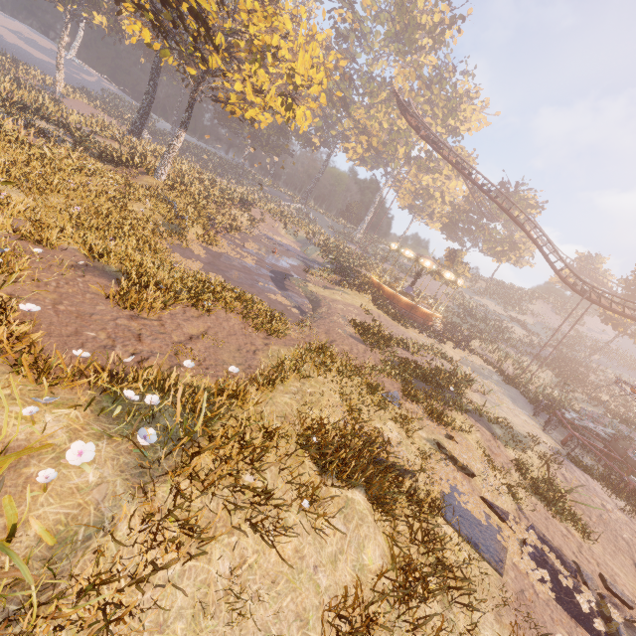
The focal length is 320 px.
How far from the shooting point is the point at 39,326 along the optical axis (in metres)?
5.53

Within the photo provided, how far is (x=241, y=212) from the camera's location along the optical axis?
3284 cm

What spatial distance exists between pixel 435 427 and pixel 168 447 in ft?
27.4

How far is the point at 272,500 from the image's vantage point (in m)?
4.62

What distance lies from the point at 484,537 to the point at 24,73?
2785 inches

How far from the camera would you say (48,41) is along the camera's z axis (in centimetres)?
7800

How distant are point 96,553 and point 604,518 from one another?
14185 millimetres

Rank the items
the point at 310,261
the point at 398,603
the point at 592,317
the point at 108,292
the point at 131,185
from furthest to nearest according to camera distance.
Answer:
the point at 592,317 → the point at 310,261 → the point at 131,185 → the point at 108,292 → the point at 398,603

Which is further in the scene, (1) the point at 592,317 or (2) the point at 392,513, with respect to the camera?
(1) the point at 592,317

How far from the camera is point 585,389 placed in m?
35.1

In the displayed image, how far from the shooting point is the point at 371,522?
5375 mm

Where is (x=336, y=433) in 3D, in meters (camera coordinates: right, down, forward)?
(0.39, 2.47, 6.79)

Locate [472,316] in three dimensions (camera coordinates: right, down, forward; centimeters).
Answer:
(2108, -20, 4338)

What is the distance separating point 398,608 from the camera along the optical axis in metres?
4.41

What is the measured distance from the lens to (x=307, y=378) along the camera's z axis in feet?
25.6

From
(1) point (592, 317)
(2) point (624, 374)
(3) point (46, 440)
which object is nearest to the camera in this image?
(3) point (46, 440)

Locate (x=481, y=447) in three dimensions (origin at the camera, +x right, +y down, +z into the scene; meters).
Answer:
(5.35, 4.24, 10.40)

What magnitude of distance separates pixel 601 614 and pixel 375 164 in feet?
238

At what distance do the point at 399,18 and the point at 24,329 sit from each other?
6848 centimetres

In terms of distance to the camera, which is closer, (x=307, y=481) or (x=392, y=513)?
(x=307, y=481)

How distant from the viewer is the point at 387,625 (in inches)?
168

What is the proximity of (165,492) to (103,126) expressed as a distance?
135 ft

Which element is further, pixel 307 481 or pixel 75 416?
pixel 307 481
